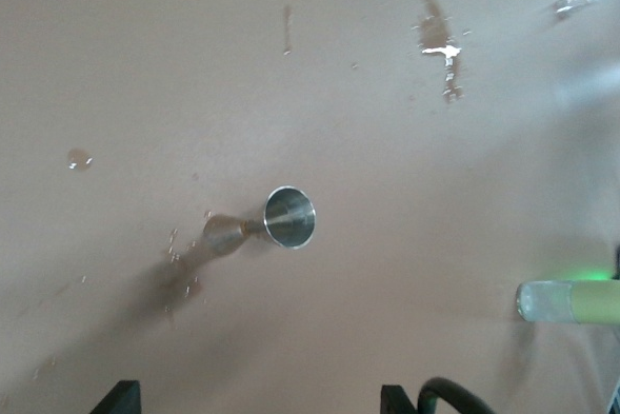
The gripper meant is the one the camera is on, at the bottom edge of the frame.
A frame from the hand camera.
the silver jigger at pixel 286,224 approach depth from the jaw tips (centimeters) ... 17
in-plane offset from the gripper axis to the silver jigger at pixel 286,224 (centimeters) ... right by 1, up by 7
